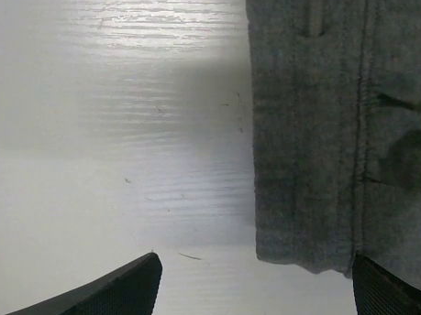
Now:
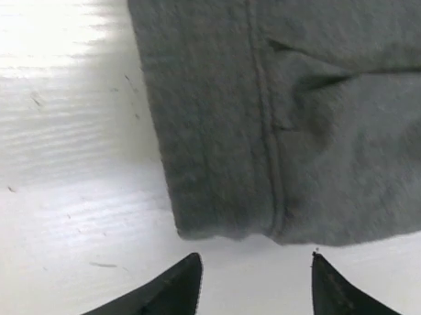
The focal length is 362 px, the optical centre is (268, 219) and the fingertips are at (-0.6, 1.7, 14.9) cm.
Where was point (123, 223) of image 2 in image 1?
[213, 224]
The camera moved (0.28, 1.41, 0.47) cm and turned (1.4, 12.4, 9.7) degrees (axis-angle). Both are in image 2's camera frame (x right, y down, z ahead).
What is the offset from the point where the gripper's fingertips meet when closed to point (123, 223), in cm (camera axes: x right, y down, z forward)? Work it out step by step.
Match in image 1: (213, 224)
Lens distortion: small
With the camera's turn undone = (213, 224) rotated by (-1.4, -12.4, -9.7) degrees = (132, 250)
Parallax in y = 250 - 223 = 27 px
Pixels from centre = 250 - 219 = 31 px
Depth = (focal length * move down - pixels from centre * move ahead) / parallax = (362 * 1.41 - 31 * 0.47) / 27 = (510.42 - 14.57) / 27 = 495.85 / 27 = 18.4 cm
Right of the camera = (x - centre x) * depth / focal length = (123 - 268) * 18.4 / 362 = -7.4 cm
Down from the camera = (y - centre y) * depth / focal length = (223 - 219) * 18.4 / 362 = 0.2 cm
From the fingertips = (right, down, depth) - fingertips = (-7.4, 0.2, 18.4) - (-0.6, 1.7, 14.9) = (-6.8, -1.5, 3.5) cm
If I closed now, would that point be between the fingertips? no
